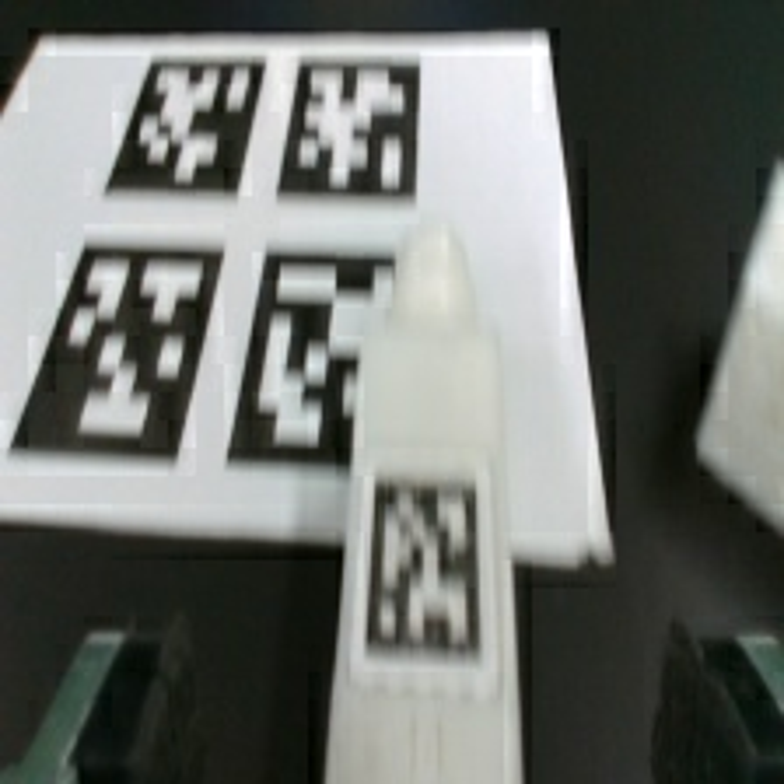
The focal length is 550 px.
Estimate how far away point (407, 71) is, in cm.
21.5
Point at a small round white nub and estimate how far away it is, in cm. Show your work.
Location: (435, 285)
Edge pixels: (397, 276), (467, 276)
Span in pixels = 467 - 397 = 70 px
Physical span ≈ 1.8 cm
Depth = focal length · physical span / span in pixels = 550 · 1.8 / 70 = 14.1 cm
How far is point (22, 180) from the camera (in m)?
0.197
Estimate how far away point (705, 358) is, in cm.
15.5
